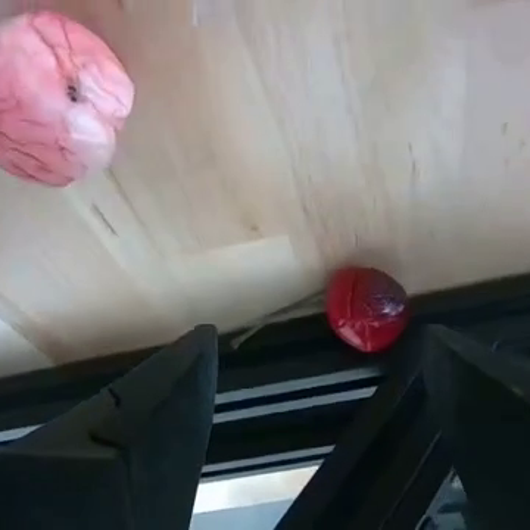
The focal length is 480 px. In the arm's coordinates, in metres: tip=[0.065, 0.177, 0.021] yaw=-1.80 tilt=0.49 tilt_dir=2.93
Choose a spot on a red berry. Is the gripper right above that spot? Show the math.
Red berry: at (365, 296)
Where the gripper would land: (325, 250)
Gap right in the picture ≈ 0.010 m
Gap up in the picture ≈ -0.007 m
Picture right, in the arm's axes = (cos(yaw), sin(yaw)) = (cos(-1.80), sin(-1.80)) = (-0.227, -0.974)
Picture up, in the arm's axes = (-sin(yaw), cos(yaw)) = (0.974, -0.227)
Move = gap right × picture right + gap up × picture up = 0.010 × (-0.227, -0.974) + (-0.007) × (0.974, -0.227) = (-0.009, -0.008) m
New position = tip + move = (0.065, 0.177) + (-0.009, -0.008) = (0.056, 0.169) m
Length of the move = √((-0.009)² + (-0.008)²) = 0.012 m
Lined up (within 0.02 m)? 0.012 < 0.02, so yes
